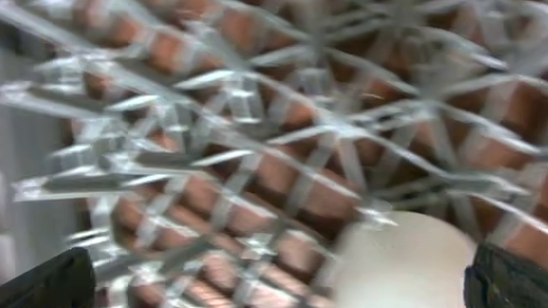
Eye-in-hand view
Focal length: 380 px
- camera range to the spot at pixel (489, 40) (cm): 23.0
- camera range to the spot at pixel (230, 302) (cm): 26.2
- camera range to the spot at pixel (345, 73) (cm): 24.7
